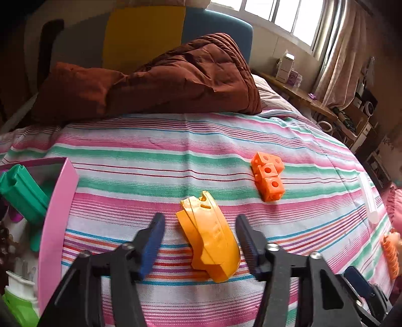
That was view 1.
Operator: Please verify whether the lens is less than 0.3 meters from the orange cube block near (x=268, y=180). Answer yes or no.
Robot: yes
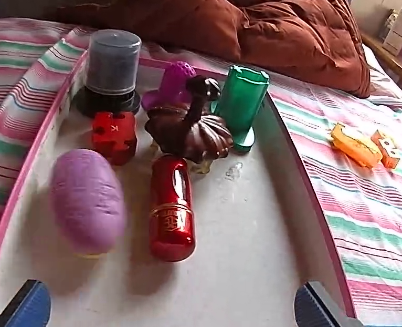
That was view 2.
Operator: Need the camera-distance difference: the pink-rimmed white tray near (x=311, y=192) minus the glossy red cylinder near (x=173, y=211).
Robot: around 0.043 meters
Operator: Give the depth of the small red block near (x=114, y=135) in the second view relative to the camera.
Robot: around 0.225 meters
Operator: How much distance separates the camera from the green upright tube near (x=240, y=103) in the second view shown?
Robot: around 0.277 meters
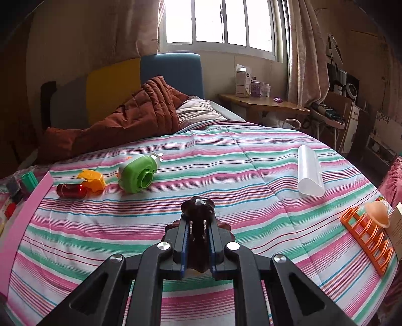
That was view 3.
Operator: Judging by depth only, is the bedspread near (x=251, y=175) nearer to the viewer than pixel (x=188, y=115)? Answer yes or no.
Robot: yes
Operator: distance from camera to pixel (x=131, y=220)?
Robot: around 0.186 meters
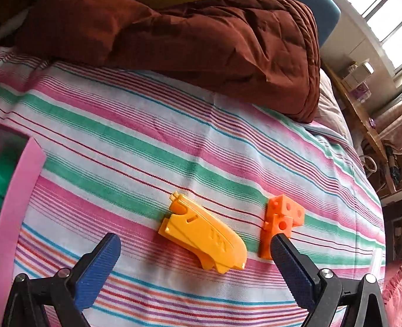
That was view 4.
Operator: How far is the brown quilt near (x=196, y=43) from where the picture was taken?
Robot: around 0.156 meters
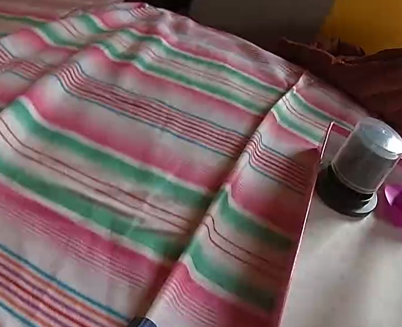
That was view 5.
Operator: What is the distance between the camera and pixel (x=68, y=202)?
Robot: around 0.216 meters
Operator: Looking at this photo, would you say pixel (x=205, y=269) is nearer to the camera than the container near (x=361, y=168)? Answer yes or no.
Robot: yes
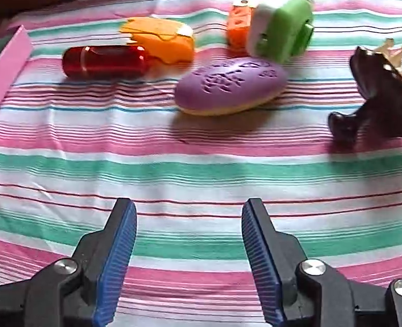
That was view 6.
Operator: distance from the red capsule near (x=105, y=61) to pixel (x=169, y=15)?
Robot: around 0.112 meters
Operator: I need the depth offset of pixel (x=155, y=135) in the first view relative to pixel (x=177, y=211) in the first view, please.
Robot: around 0.061 meters
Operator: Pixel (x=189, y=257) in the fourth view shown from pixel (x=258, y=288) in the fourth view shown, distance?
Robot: around 0.074 meters
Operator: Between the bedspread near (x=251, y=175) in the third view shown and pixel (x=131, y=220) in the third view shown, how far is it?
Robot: around 0.203 meters
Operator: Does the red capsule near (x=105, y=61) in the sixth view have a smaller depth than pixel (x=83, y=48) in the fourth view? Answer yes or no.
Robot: no
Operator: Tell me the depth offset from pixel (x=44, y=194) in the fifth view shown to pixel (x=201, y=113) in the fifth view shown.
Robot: around 0.087 meters
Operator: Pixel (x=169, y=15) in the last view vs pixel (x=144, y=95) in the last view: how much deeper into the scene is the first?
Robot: around 0.074 meters
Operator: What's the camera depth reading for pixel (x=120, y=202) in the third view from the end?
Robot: around 0.119 meters
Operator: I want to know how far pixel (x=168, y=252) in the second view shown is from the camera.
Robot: around 0.171 meters
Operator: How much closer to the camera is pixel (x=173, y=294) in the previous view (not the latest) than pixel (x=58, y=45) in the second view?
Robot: 0.162 meters
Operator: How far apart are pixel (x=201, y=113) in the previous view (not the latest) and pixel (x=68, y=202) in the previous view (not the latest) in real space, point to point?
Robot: around 0.143 meters
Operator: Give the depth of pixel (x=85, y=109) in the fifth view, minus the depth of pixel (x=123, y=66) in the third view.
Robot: -0.407 meters
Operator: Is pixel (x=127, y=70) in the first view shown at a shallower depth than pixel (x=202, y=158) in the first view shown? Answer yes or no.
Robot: no
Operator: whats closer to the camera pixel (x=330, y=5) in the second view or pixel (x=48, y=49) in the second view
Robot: pixel (x=48, y=49) in the second view
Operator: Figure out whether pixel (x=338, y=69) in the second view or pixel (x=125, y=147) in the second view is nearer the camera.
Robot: pixel (x=125, y=147) in the second view
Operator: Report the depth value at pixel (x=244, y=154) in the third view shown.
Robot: around 0.321 meters
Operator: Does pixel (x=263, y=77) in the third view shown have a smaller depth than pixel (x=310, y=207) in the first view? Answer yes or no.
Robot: no
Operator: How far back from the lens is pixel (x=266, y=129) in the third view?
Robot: around 0.448 meters
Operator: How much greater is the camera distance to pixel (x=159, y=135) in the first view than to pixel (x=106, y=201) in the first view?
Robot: around 0.074 meters
